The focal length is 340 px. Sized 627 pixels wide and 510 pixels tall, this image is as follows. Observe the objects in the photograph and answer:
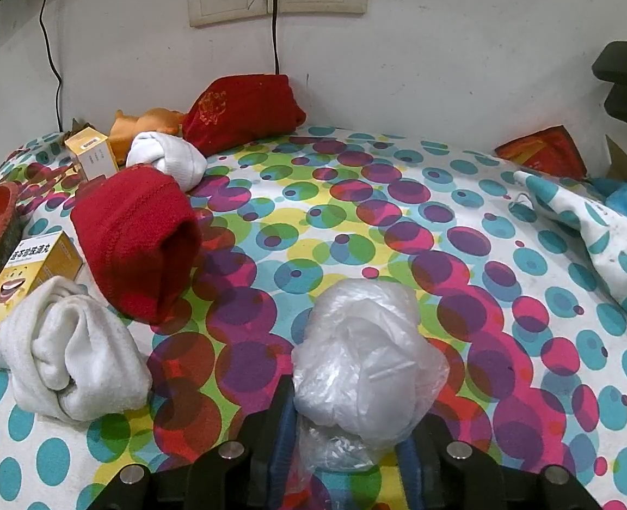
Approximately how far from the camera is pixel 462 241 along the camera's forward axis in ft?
0.601

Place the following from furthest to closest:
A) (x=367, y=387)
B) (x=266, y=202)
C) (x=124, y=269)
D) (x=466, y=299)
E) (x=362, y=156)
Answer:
(x=362, y=156) > (x=266, y=202) > (x=466, y=299) > (x=124, y=269) > (x=367, y=387)

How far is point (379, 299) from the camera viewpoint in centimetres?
10.5

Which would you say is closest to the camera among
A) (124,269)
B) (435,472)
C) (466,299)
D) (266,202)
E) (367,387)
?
(435,472)

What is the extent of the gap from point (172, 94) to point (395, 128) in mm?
242

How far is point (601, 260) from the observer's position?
14.1 centimetres

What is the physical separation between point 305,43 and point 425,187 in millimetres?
170

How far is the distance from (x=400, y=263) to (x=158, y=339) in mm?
127

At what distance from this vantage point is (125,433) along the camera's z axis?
10.9 cm

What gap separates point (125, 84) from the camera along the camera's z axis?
323 mm

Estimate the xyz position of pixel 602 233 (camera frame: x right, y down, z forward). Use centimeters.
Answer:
(16.6, -2.0, 14.2)

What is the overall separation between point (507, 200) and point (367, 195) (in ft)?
0.351

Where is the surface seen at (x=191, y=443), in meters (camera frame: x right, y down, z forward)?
(-0.049, 0.070, 0.108)

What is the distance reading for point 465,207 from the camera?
0.686 feet

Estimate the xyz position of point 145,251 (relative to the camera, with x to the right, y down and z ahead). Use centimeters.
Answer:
(-6.8, -0.3, 12.5)

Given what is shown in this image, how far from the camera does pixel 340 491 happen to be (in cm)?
9.3

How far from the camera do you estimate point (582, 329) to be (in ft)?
0.431

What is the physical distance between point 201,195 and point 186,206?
105 millimetres

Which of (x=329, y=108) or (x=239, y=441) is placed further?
(x=329, y=108)

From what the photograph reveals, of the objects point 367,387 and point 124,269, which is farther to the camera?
point 124,269

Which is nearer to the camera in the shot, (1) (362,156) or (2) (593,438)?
(2) (593,438)

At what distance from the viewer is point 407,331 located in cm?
9.3

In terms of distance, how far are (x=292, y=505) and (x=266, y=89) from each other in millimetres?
287
